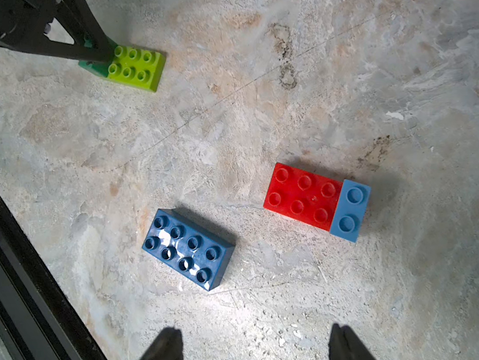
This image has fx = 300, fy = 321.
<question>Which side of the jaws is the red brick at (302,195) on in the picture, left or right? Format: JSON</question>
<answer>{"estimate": "right"}</answer>
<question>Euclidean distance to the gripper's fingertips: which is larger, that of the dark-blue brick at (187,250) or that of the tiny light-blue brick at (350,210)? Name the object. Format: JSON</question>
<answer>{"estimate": "dark-blue brick"}</answer>
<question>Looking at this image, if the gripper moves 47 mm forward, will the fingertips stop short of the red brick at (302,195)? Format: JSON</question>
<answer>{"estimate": true}</answer>
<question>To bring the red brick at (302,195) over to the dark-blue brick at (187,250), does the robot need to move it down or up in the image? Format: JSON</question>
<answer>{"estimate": "down"}</answer>
